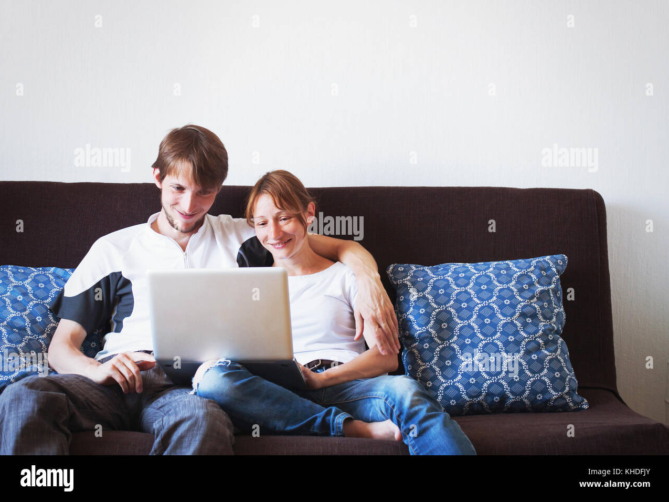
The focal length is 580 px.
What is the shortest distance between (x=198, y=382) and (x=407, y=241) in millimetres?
853

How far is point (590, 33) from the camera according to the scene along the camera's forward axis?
2.18 metres

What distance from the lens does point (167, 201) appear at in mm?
1734

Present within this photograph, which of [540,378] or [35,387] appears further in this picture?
[540,378]

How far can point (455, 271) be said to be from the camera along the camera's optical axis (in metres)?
1.80

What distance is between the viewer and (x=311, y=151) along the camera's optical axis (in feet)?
7.25

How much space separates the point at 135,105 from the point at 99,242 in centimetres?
70

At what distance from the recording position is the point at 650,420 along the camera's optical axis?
1.47 metres

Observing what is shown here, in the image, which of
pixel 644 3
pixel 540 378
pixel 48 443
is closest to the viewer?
pixel 48 443

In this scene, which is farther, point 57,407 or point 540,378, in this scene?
point 540,378

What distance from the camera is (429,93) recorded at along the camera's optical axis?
2197 millimetres

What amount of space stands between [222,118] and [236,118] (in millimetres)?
56

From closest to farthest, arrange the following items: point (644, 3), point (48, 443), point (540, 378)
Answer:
point (48, 443) → point (540, 378) → point (644, 3)

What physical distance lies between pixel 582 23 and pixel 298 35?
108 cm

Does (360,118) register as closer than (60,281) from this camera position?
No

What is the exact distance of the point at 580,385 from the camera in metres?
1.85

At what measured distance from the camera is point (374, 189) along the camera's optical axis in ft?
6.50

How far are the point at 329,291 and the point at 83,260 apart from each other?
76cm

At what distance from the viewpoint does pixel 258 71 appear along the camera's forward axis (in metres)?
2.22

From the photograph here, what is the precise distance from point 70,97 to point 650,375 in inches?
97.1

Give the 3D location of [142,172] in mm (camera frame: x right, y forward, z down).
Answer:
(-741, 2228, -303)

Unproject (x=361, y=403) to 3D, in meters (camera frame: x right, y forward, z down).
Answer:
(0.07, 1.47, 0.39)

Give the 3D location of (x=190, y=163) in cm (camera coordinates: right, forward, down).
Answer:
(-42, 169, -26)
